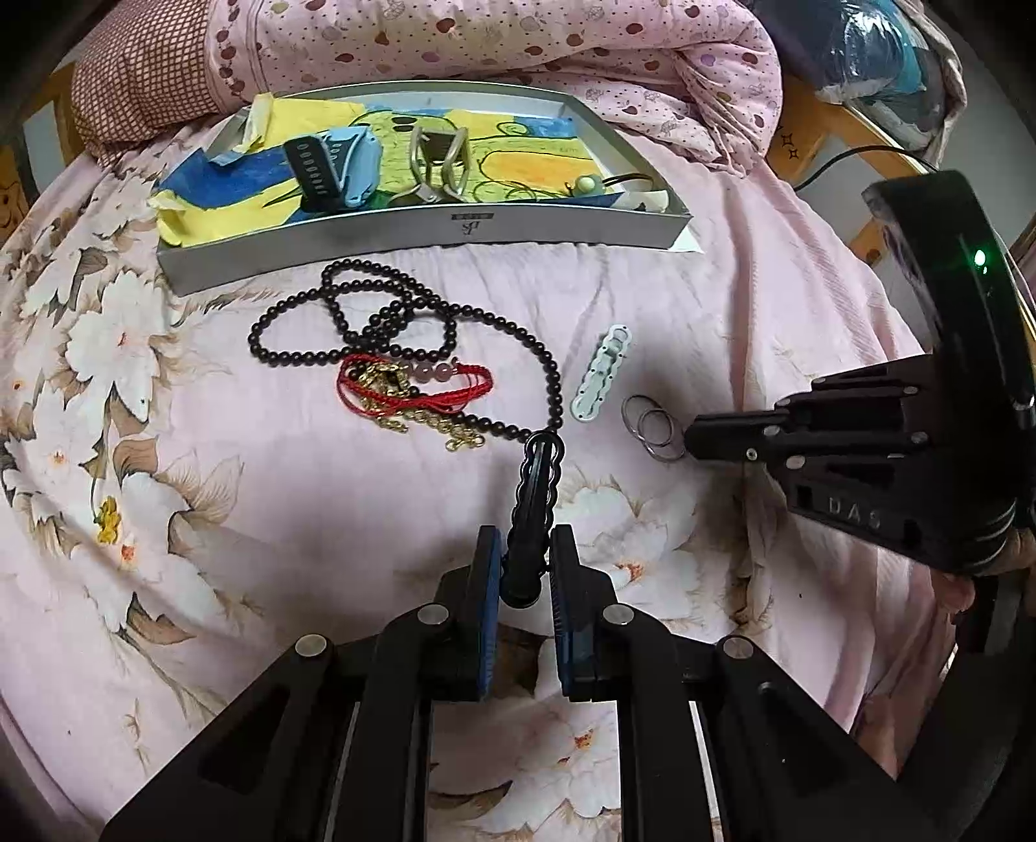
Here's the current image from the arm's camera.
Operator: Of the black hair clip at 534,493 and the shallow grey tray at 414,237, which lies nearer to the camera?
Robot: The black hair clip
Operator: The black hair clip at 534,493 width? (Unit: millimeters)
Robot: 12 millimeters
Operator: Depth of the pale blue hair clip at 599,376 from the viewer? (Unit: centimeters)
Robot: 19.1 centimeters
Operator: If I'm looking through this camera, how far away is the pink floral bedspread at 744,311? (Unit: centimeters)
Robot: 24.6 centimeters
